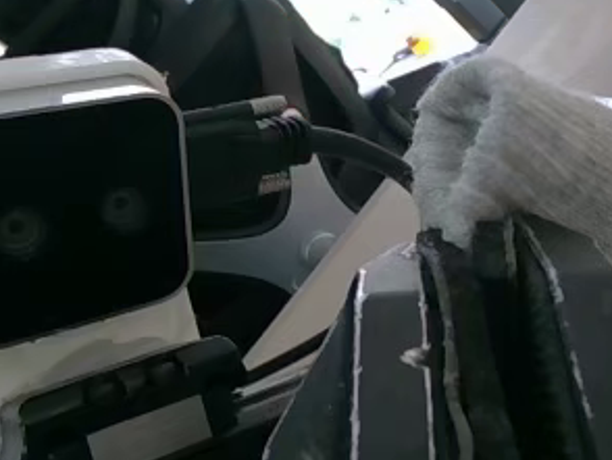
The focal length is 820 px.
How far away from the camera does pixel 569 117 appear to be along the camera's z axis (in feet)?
0.301

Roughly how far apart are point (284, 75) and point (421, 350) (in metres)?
0.960

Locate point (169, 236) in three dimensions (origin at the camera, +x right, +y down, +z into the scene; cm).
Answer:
(-2.7, 0.1, 16.7)

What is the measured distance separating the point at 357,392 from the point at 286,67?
3.172 feet

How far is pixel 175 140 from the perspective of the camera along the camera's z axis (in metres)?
0.160

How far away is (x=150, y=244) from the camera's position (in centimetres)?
16.5

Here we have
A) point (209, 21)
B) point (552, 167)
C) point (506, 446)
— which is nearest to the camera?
point (506, 446)

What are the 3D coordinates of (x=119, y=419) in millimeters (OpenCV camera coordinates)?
(-31, 31, 142)

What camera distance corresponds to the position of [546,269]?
7.5 cm

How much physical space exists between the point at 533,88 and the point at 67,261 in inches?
3.85

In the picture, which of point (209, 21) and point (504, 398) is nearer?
point (504, 398)

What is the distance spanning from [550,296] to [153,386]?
0.091 metres

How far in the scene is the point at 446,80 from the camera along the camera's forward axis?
4.02 inches

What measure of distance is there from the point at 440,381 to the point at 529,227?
0.086ft

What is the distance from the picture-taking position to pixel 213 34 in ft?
3.190

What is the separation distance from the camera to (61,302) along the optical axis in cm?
15.8

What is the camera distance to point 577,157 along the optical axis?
0.090 m

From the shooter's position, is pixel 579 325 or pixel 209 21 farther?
pixel 209 21

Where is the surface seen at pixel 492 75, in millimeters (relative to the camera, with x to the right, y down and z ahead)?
(22, -19, 96)

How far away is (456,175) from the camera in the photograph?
9.6 cm

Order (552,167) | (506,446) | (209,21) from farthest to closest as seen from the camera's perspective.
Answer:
1. (209,21)
2. (552,167)
3. (506,446)
